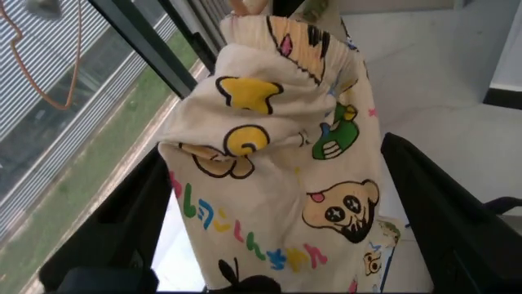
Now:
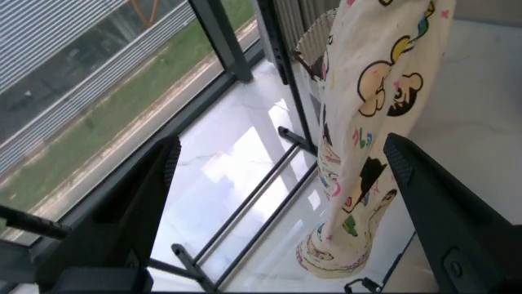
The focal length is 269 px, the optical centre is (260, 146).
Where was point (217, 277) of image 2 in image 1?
out of view
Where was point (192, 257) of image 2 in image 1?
out of view
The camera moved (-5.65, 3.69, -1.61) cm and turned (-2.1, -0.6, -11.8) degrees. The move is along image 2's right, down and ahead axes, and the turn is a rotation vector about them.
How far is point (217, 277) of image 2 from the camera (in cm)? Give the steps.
Same point in image 1: out of view, so can't triangulate
Depth by eye ≈ 74.4 cm
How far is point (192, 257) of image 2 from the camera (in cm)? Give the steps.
Same point in image 1: out of view, so can't triangulate
Depth by eye ≈ 76.7 cm
